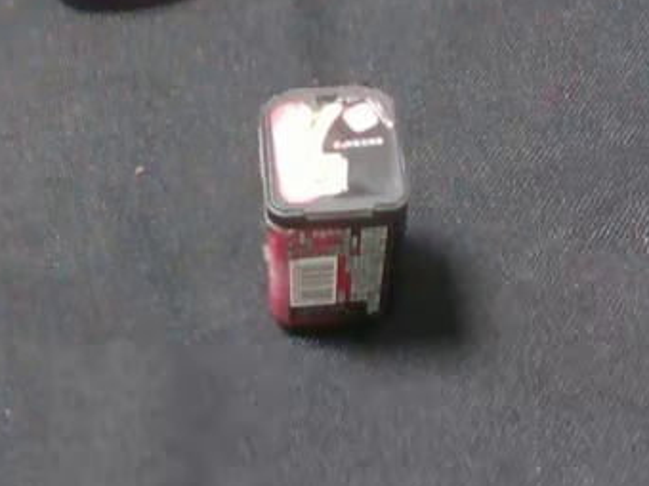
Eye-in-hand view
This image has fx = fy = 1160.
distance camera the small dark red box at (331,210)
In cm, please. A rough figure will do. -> 33 centimetres
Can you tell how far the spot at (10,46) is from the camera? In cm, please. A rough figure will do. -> 46 centimetres
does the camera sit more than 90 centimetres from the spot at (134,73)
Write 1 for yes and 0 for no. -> 0
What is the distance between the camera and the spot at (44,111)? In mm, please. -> 444 millimetres
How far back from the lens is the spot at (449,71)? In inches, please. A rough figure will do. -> 18 inches
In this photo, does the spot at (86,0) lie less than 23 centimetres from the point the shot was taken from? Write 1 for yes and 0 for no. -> 0
